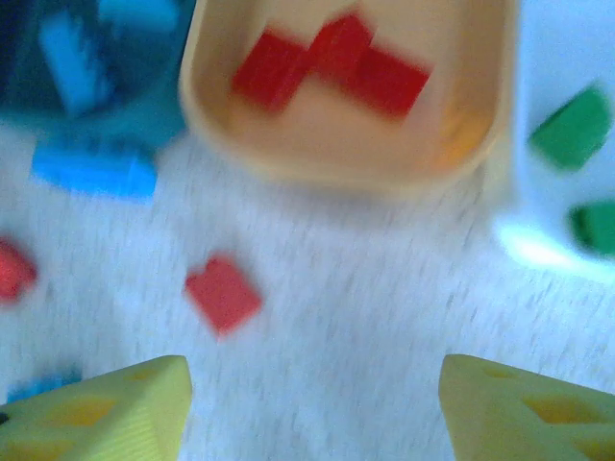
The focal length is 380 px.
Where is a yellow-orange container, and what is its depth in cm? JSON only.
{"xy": [328, 139], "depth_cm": 24.6}
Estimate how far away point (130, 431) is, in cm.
6.4
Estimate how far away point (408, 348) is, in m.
0.23
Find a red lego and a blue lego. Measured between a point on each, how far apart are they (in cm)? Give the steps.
Red lego: pixel (221, 292), depth ≈ 22.1 cm
Blue lego: pixel (84, 85), depth ≈ 22.7 cm
Gap in the image plane ≈ 15.1 cm
Depth gap = 22.7 − 22.1 = 0.6 cm
Total distance = √(gap in the image plane² + depth gap²) = √(15.1² + 0.6²) = 15.1 cm
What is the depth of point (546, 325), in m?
0.22
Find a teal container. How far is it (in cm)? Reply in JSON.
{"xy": [144, 60], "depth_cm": 26.2}
